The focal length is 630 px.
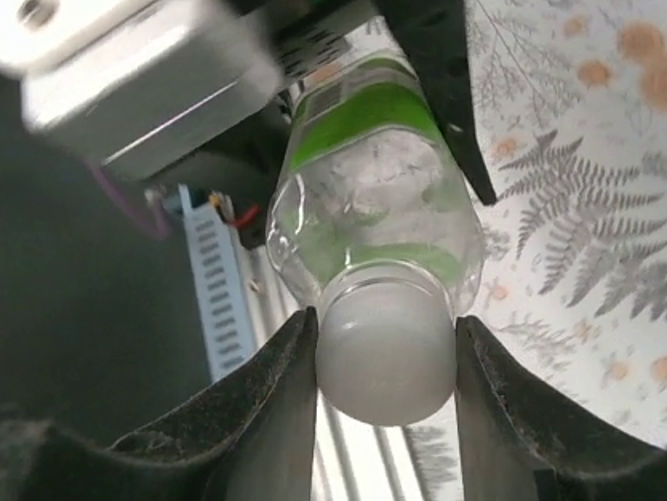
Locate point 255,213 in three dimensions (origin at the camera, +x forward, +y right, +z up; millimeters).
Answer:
(503, -61, 29)

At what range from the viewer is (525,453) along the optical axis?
6.7cm

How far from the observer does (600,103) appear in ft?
1.391

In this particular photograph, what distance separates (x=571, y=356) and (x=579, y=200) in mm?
105

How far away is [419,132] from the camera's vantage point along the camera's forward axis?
181 mm

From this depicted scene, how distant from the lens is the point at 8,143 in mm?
678

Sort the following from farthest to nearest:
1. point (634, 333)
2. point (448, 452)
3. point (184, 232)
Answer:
point (184, 232) → point (448, 452) → point (634, 333)

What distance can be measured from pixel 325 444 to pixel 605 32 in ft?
1.165

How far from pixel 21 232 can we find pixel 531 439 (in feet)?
2.097

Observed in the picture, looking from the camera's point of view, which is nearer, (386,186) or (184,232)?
(386,186)

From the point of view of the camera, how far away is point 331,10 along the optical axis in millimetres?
159

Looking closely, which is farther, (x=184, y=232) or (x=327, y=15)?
(x=184, y=232)

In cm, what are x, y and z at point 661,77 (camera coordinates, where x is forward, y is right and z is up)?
(41.1, 22.6, 11.9)

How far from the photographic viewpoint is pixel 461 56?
185mm

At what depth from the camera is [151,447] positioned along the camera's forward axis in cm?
7.2

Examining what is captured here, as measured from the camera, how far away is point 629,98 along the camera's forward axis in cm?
41.6

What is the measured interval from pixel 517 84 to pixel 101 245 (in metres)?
0.381

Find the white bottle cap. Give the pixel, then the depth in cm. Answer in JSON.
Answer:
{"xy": [386, 343], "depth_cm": 13.4}
